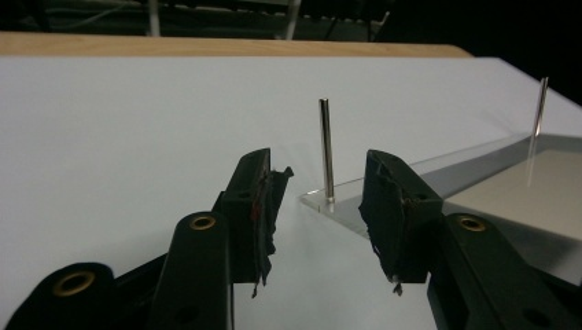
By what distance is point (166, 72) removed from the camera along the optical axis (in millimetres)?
279

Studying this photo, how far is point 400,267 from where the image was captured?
0.08m

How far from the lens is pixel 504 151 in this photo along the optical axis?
32.1 cm

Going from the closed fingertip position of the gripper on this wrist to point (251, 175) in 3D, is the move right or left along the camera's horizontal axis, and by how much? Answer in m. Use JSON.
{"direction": "left", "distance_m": 0.021}

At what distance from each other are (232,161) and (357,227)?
99 mm

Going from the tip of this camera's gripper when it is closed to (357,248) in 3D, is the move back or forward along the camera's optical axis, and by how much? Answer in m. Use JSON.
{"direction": "forward", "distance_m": 0.077}

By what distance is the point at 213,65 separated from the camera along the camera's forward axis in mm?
307

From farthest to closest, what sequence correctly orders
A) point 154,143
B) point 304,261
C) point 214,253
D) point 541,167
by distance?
point 541,167
point 154,143
point 304,261
point 214,253

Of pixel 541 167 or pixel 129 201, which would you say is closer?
pixel 129 201

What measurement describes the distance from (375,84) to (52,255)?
344 mm

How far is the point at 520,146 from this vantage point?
0.34 meters

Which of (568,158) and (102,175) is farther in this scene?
(568,158)

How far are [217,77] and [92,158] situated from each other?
142mm

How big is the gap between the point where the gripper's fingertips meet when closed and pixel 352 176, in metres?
0.13

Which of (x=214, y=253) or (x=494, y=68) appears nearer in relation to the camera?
(x=214, y=253)

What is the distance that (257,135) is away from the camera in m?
0.24

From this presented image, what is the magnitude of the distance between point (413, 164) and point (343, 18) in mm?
2497

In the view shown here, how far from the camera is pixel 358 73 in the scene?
37.7 centimetres

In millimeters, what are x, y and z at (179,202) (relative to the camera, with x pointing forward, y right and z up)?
(182, -69, -23)

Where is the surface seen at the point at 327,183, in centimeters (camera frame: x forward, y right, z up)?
(20.0, 2.4, -1.2)

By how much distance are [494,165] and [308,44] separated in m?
0.30

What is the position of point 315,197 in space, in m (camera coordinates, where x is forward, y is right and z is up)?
(0.211, 0.017, -0.023)

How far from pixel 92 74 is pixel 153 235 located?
17.1 cm

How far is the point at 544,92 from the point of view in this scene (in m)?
0.31

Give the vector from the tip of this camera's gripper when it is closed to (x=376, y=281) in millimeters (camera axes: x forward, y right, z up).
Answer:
(64, 41, -67)

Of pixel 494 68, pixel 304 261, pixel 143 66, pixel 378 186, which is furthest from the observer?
pixel 494 68

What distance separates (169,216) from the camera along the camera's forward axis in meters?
0.17
